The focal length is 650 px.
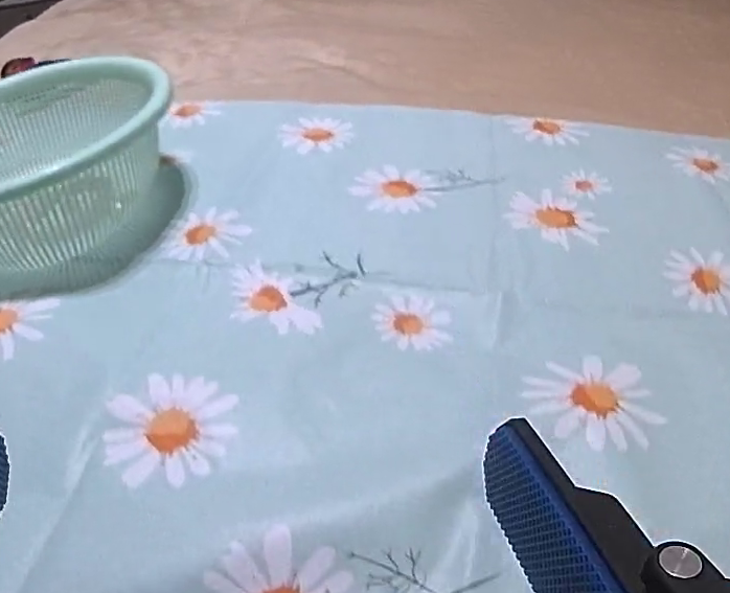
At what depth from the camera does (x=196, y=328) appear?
0.32 metres

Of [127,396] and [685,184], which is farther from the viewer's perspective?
[685,184]

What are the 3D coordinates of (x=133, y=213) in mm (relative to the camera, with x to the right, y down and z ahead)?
(-149, -53, 394)

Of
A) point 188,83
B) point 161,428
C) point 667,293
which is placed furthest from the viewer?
point 188,83

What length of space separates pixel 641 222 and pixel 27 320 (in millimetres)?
374

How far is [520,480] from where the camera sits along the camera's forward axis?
0.353 feet

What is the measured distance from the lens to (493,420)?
0.27 m

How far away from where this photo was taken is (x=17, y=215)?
1.038ft

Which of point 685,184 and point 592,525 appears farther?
point 685,184

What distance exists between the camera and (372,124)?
1.634 feet

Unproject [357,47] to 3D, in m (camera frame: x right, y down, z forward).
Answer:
(-0.002, -0.272, 0.675)

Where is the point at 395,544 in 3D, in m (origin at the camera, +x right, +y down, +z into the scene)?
(0.014, 0.091, 0.227)

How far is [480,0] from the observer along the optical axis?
87.1cm

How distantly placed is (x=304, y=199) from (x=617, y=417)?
24.2 cm

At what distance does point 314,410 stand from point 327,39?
1.818 ft

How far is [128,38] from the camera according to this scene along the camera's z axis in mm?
814

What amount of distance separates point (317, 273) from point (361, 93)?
26.2 centimetres

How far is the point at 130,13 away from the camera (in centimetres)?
93.8

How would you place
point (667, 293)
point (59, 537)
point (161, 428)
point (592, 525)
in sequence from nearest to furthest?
point (592, 525), point (59, 537), point (161, 428), point (667, 293)

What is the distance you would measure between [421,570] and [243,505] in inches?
2.88

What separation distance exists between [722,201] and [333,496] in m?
0.34

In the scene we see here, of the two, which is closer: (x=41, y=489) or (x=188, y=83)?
(x=41, y=489)

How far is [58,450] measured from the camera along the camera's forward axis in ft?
0.84
